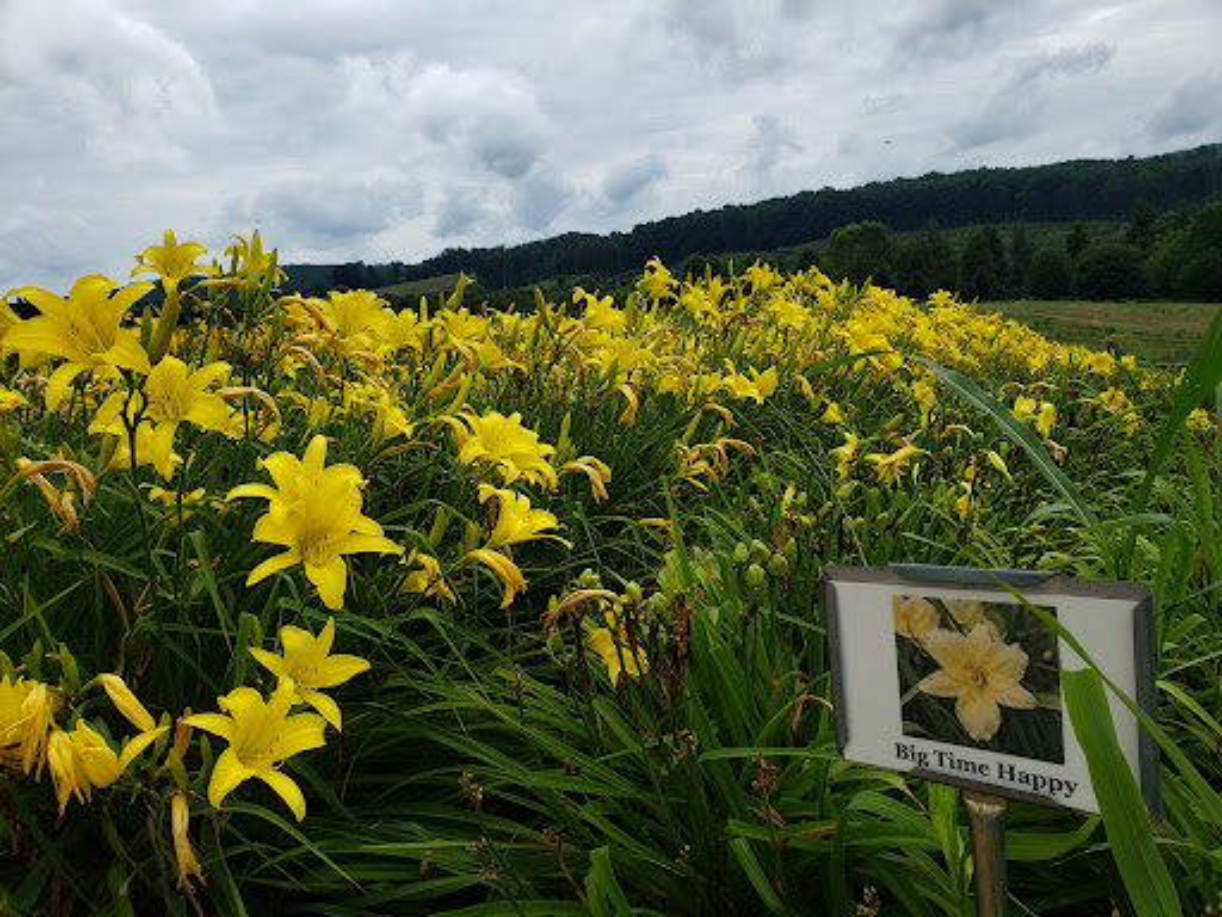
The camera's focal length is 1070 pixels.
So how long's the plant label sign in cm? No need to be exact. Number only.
19
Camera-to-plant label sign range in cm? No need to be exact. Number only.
61
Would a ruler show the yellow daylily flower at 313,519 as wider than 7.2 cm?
yep
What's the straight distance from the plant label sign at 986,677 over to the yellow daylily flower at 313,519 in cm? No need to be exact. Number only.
46
